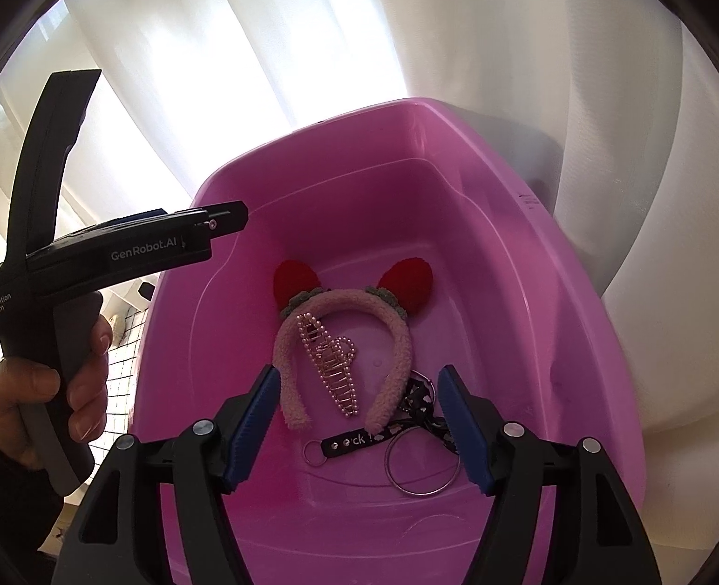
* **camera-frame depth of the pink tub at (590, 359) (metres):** 0.084
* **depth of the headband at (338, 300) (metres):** 0.329
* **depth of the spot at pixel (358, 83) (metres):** 0.239
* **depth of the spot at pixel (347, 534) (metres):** 0.198
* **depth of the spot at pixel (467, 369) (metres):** 0.265
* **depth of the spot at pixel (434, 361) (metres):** 0.282
